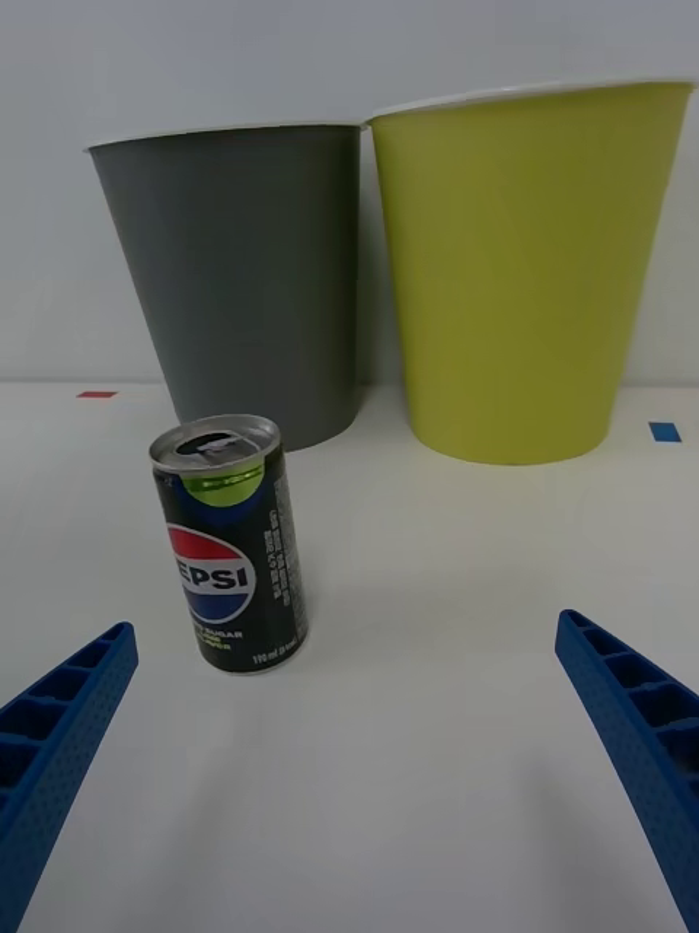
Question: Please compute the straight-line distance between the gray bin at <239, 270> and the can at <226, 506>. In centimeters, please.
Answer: Approximately 22.7cm.

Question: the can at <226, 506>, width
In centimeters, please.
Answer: 4.8cm or so.

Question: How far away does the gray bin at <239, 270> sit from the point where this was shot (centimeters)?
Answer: Somewhere near 38.3cm.

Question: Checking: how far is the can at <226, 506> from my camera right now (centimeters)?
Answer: Its depth is about 21.3cm.

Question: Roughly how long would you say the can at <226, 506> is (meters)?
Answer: Probably 0.112m.

